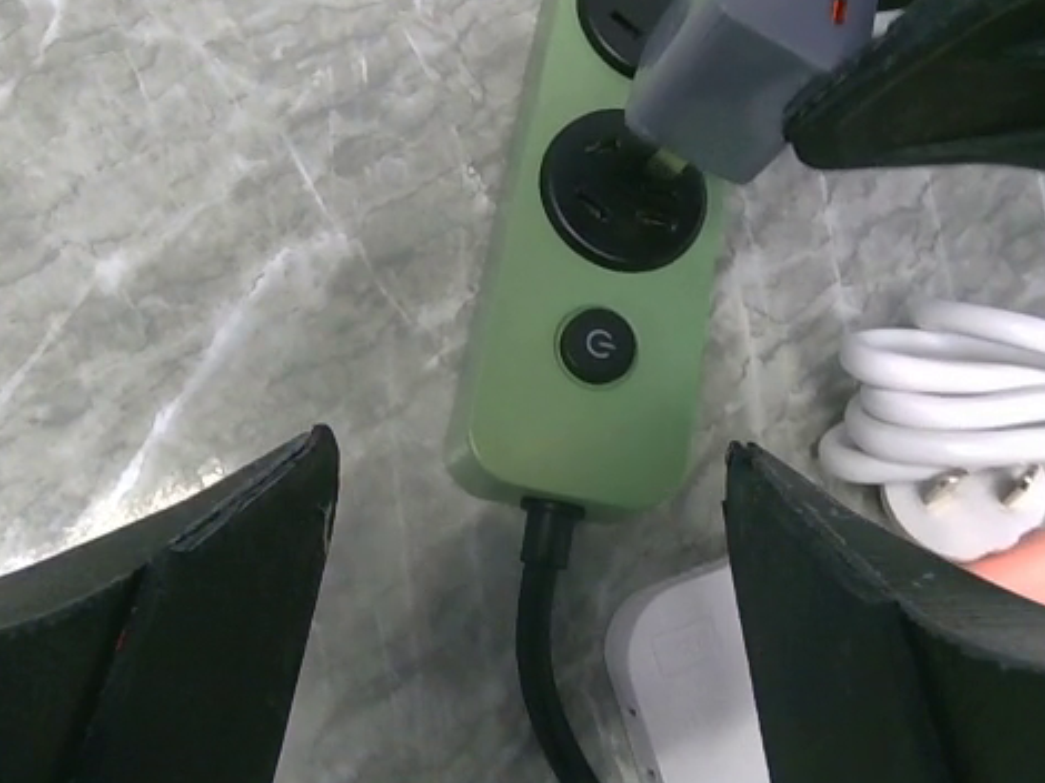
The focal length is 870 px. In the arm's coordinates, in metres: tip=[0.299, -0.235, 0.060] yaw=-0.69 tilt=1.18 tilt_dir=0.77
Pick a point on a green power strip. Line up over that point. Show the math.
Green power strip: at (534, 432)
Going straight down, the gripper lands at: (508, 472)
Offset right in the picture ≈ 0.004 m
Offset up in the picture ≈ 0.009 m
Picture right, in the arm's axes = (cos(yaw), sin(yaw)) = (cos(-0.69), sin(-0.69)) = (0.771, -0.637)
Picture up, in the arm's axes = (-sin(yaw), cos(yaw)) = (0.637, 0.771)
Move = offset right × picture right + offset up × picture up = 0.004 × (0.771, -0.637) + 0.009 × (0.637, 0.771) = (0.009, 0.004) m
Goal = tip + move = (0.299, -0.235) + (0.009, 0.004) = (0.308, -0.231) m
Length of the move = √(0.009² + 0.004²) = 0.010 m
Already lined up (within 0.02 m)? 0.010 < 0.02, so yes
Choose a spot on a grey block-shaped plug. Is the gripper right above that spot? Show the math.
Grey block-shaped plug: at (777, 5)
Going straight down, the gripper lands at: (508, 472)
Offset right in the picture ≈ 0.027 m
Offset up in the picture ≈ 0.065 m
Picture right, in the arm's axes = (cos(yaw), sin(yaw)) = (cos(-0.69), sin(-0.69)) = (0.771, -0.637)
Picture up, in the arm's axes = (-sin(yaw), cos(yaw)) = (0.637, 0.771)
Move = offset right × picture right + offset up × picture up = 0.027 × (0.771, -0.637) + 0.065 × (0.637, 0.771) = (0.062, 0.033) m
Goal = tip + move = (0.299, -0.235) + (0.062, 0.033) = (0.361, -0.202) m
Length of the move = √(0.062² + 0.033²) = 0.070 m
Lined up (within 0.02 m)? 0.070 ≥ 0.02, so no
